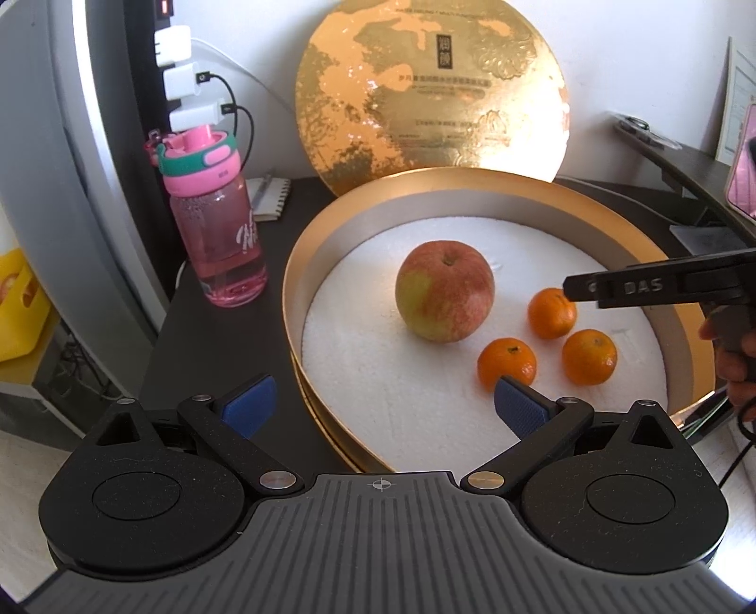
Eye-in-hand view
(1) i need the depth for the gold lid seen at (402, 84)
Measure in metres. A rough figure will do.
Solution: 0.37m
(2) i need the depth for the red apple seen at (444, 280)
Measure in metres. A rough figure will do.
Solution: 0.25m
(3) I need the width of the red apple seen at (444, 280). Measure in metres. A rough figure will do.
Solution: 0.08m
